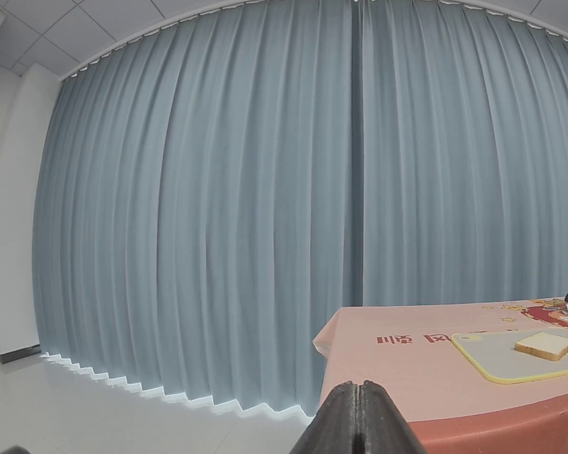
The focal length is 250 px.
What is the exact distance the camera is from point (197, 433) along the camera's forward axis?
1.057 m

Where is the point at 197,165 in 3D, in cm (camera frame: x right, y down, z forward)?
(-52.1, -36.9, 150.3)

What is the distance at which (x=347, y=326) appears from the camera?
1.695 ft

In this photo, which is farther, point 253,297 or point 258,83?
point 258,83

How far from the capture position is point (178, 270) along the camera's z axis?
1.454m

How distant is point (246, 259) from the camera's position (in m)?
1.376

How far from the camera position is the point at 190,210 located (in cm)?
147.8

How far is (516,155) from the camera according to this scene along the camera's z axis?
103.0cm

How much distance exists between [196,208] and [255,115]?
63.5 centimetres

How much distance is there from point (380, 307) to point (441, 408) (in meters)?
0.521

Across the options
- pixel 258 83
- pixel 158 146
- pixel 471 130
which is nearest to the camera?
pixel 471 130

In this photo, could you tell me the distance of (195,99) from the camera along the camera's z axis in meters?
1.577

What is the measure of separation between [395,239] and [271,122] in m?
0.946

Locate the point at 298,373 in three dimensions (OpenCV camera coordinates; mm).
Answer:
(47, 801, 1226)

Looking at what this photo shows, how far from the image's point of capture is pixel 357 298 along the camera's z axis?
1174 millimetres

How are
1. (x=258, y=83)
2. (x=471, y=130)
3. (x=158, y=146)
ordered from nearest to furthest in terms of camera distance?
(x=471, y=130) < (x=258, y=83) < (x=158, y=146)

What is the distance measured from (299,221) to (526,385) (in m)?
1.169

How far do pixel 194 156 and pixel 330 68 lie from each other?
0.962 m

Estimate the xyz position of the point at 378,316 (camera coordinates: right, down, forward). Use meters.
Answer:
(0.235, 0.229, 0.575)

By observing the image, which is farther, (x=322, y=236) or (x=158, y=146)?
(x=158, y=146)

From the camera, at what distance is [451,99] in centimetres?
118.7

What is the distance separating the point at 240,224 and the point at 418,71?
1.407 m

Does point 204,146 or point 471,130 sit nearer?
point 471,130
